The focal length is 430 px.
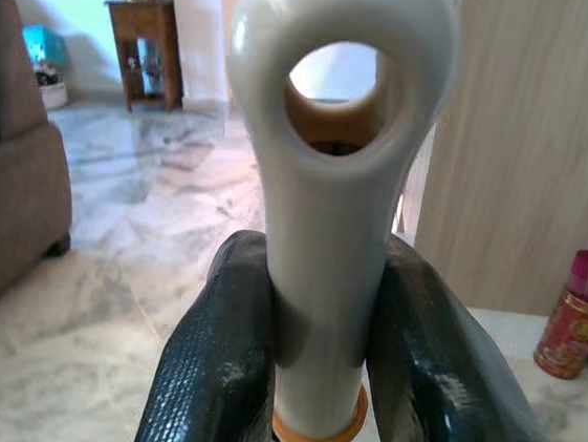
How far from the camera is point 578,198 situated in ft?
3.449

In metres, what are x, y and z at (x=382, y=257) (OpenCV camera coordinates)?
(0.015, 0.006, 0.072)

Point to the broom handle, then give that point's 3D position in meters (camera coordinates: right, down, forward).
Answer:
(329, 235), at (0.005, 0.002, 0.064)

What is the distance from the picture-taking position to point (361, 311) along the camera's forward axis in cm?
7.7

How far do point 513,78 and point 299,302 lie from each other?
1.057 m

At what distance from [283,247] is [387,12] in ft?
0.161

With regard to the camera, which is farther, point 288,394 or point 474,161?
point 474,161

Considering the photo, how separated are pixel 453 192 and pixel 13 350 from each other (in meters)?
1.182

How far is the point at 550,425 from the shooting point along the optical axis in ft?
3.036

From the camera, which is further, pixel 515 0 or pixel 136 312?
pixel 136 312

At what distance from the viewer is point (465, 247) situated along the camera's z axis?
1158 millimetres

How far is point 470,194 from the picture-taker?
1087mm

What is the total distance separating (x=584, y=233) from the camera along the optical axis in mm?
1089

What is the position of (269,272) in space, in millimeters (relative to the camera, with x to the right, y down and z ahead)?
(-4, 9, 76)

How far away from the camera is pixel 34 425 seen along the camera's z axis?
0.893 metres

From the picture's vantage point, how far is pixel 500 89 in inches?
38.09

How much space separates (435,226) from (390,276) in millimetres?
1123

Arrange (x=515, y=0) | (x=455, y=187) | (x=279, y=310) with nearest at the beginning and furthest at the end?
(x=279, y=310)
(x=515, y=0)
(x=455, y=187)
